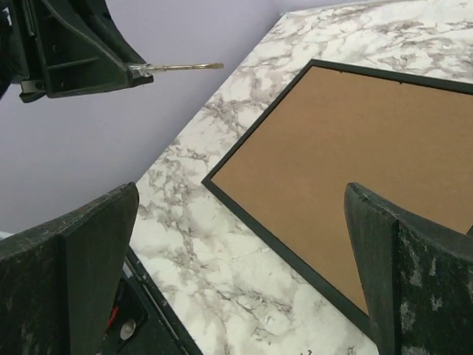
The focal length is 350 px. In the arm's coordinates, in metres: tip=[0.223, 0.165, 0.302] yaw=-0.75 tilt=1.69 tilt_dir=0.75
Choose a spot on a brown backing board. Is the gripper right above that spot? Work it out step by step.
Brown backing board: pixel (439, 150)
Where the gripper would land: below the picture
Error right in the picture ≈ 0.109 m
Error up in the picture ≈ 0.216 m
Picture right, in the arm's axes = (cos(yaw), sin(yaw)) = (cos(-0.75), sin(-0.75)) = (0.732, -0.682)
Picture up, in the arm's axes = (-sin(yaw), cos(yaw)) = (0.682, 0.732)
Move = error right · picture right + error up · picture up = 0.109 · (0.732, -0.682) + 0.216 · (0.682, 0.732) = (0.227, 0.084) m
Target = tip + move = (0.223, 0.165) + (0.227, 0.084) = (0.450, 0.249) m
Distance to move = √(0.227² + 0.084²) = 0.242 m
Lined up (within 0.02 m)? 0.242 ≥ 0.02, so no
